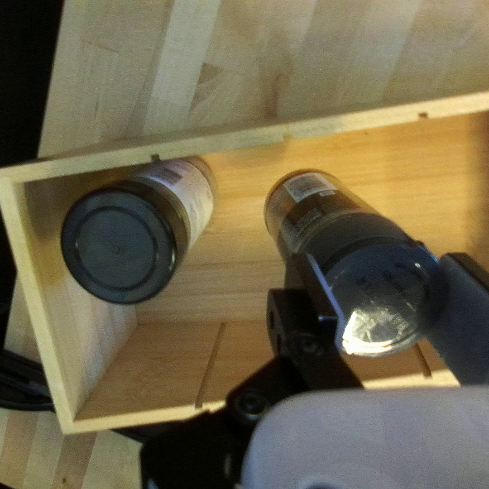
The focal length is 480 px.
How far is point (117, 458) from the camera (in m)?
0.429
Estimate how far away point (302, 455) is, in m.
0.071
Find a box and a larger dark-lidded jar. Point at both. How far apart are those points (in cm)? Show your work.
Box: pixel (464, 163), depth ≈ 28.6 cm
Larger dark-lidded jar: pixel (136, 223), depth ≈ 20.7 cm
Gap across the image ≈ 19.4 cm
Depth gap = 28.6 − 20.7 = 7.9 cm
Straight-line distance = √(gap across the image² + depth gap²) = √(19.4² + 7.9²) = 20.9 cm
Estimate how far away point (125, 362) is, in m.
0.314
